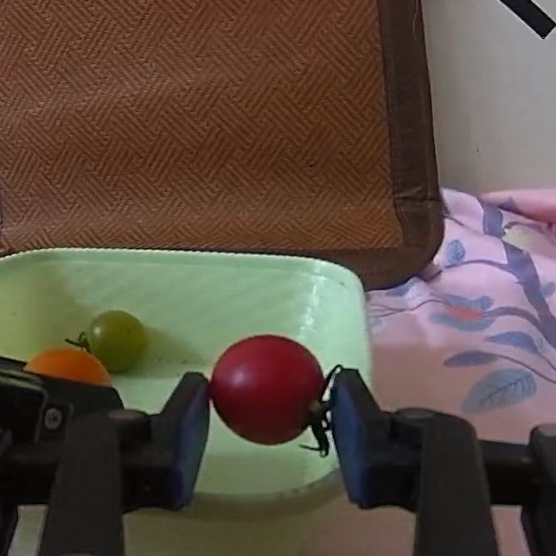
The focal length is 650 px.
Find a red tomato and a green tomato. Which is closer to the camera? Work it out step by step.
Red tomato: at (265, 384), depth: about 13.3 cm
Green tomato: at (116, 337), depth: about 27.2 cm
Comparison: 13.3 < 27.2
Answer: red tomato
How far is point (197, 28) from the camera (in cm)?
45.3
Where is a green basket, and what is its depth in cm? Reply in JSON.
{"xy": [255, 505], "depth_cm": 12.7}
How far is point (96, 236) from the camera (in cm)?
48.0
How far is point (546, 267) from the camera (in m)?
0.398
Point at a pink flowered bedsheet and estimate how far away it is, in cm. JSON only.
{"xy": [548, 309], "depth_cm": 35.7}
